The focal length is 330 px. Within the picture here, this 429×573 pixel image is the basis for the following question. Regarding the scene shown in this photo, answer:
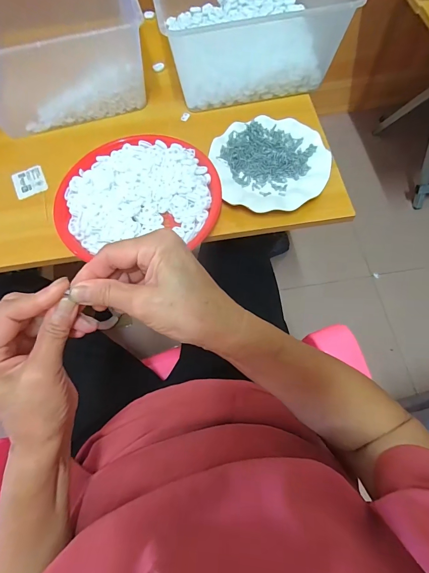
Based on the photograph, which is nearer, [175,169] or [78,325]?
[78,325]

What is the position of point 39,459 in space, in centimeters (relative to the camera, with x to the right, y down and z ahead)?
(-12.6, 12.5, 23.5)

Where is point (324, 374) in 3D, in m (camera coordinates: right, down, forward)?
(0.093, 0.074, 0.276)

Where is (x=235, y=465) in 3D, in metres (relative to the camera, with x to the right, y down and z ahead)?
(0.017, 0.141, 0.257)

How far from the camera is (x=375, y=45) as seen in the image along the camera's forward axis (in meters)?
0.97

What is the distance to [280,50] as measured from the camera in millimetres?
564

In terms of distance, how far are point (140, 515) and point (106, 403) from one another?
13.49 inches

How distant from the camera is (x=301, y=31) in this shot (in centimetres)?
54.0

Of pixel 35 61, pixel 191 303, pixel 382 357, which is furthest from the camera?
pixel 382 357

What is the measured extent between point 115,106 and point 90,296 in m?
0.46

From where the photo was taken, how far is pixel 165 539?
21.9 centimetres

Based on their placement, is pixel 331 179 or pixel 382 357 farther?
pixel 382 357

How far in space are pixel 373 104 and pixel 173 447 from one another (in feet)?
4.09

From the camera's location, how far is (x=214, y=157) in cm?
50.2

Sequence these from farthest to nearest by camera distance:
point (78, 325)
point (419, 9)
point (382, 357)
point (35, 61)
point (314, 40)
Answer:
point (382, 357) → point (419, 9) → point (314, 40) → point (35, 61) → point (78, 325)

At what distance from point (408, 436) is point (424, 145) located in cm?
95.7

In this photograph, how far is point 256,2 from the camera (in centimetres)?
61.6

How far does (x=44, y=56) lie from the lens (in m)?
0.46

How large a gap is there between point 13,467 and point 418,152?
1173 mm

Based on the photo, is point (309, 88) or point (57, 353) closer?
point (57, 353)

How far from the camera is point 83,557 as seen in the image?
22.2 cm

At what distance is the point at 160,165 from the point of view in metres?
0.48

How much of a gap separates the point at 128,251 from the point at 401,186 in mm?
1118
